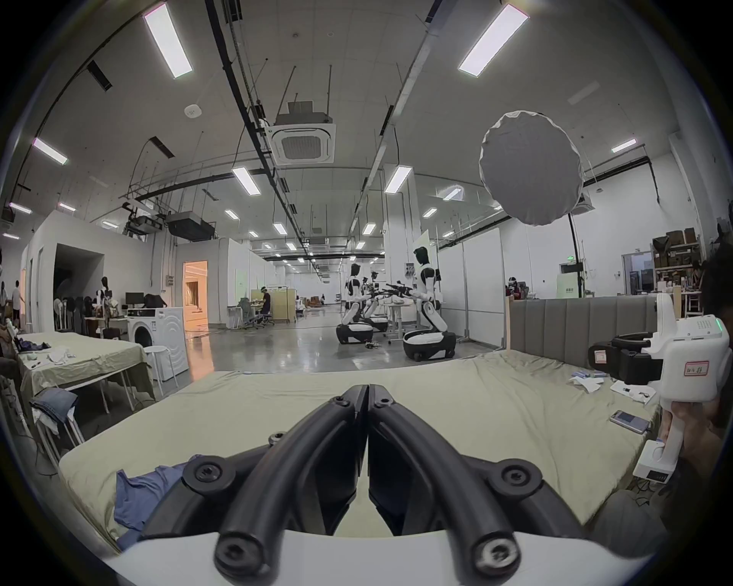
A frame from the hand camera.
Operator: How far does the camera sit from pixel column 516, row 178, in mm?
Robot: 1152 millimetres.
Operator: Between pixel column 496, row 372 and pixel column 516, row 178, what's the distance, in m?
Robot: 1.299 metres.
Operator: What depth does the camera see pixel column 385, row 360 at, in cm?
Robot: 298.4 centimetres.
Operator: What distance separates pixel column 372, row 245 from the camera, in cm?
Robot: 856.8 centimetres.
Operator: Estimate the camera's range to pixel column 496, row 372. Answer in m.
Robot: 0.920 metres.
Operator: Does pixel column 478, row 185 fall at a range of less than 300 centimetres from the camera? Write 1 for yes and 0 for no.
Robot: 0
